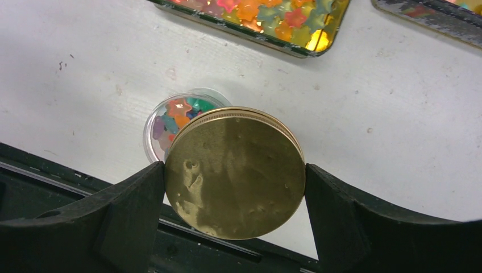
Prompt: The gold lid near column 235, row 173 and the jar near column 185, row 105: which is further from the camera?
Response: jar

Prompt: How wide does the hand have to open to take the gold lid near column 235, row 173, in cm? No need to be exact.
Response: 8

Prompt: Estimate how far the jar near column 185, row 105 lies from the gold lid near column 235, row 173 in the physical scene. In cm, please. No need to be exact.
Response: 10

